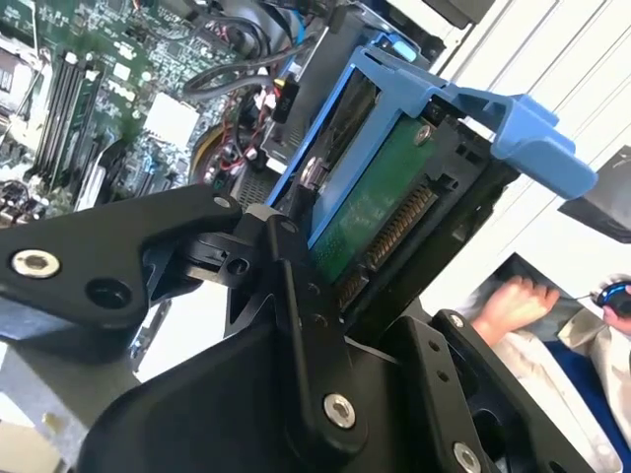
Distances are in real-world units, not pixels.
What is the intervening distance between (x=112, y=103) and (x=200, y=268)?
37.0 cm

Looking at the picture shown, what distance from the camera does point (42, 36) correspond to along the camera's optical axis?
366 millimetres

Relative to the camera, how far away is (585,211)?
0.52 meters

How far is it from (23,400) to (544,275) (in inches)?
30.13

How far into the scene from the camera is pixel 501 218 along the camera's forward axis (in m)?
0.49

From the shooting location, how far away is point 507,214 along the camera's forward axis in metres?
0.49

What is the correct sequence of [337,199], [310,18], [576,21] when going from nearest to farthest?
[337,199] < [310,18] < [576,21]

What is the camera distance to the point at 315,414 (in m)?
0.06

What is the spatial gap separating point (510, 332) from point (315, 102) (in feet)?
2.37

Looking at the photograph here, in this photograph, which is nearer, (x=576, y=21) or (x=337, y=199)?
(x=337, y=199)

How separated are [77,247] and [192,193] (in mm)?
38

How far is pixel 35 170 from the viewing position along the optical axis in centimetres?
42.8

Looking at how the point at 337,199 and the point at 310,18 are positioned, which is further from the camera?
the point at 310,18

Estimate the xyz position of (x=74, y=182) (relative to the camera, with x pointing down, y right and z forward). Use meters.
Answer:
(-0.058, -0.267, 0.432)

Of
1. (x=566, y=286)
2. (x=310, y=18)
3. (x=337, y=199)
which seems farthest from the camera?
(x=566, y=286)

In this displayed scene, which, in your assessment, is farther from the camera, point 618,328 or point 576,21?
point 618,328

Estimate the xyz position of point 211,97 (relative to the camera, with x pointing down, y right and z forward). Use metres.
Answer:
(-0.080, -0.059, 0.225)

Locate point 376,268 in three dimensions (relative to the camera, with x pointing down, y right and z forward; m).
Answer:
(0.009, 0.017, 0.105)

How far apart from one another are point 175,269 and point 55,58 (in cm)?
38.7

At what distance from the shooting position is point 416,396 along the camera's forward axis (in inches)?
3.29

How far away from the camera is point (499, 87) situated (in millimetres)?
407

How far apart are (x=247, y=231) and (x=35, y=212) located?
1.519 ft

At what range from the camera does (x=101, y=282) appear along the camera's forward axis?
0.225 ft
